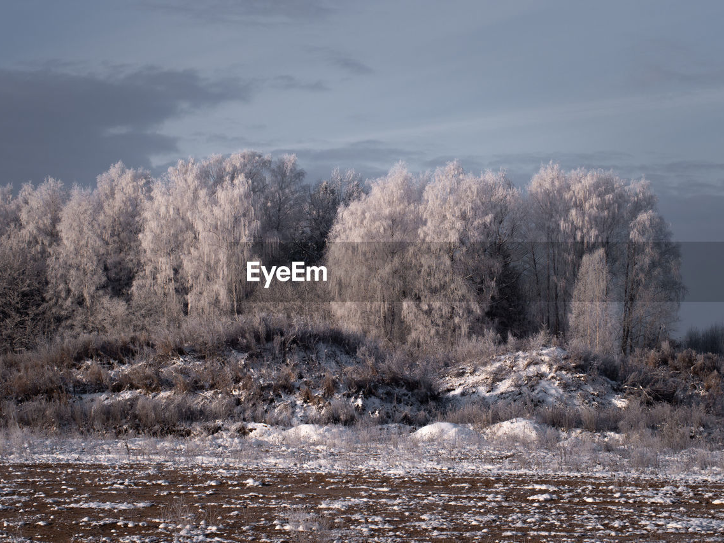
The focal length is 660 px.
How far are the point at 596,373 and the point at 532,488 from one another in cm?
1010

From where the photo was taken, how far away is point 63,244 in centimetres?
4630

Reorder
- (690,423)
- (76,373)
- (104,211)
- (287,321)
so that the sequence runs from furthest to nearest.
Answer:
(104,211) → (287,321) → (76,373) → (690,423)

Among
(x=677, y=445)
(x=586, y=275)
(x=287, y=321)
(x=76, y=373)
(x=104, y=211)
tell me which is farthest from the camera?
(x=104, y=211)

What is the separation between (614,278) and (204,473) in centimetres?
3759

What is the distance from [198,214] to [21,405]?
96.0 ft

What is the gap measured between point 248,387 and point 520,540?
35.0 feet

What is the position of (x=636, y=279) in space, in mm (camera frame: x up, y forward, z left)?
(-522, 41802, -17235)

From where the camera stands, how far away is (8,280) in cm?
4140

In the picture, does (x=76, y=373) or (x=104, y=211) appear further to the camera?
(x=104, y=211)

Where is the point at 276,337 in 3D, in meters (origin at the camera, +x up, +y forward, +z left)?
(-1.86, 18.63, 2.42)

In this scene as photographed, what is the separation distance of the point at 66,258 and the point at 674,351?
1500 inches

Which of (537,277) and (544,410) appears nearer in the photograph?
(544,410)

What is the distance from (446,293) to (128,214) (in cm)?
2554

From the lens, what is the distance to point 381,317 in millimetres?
39622

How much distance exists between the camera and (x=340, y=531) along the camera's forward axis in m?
6.25

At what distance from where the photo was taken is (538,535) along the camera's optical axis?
6.15 m

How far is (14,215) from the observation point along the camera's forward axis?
172 feet

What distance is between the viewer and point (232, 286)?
43.1m

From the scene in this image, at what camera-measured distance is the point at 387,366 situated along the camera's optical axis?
674 inches

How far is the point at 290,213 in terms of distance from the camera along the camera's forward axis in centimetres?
5016

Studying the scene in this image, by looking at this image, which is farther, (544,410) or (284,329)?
(284,329)

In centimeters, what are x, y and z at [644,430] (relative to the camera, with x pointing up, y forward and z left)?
(-288, 1204, -511)
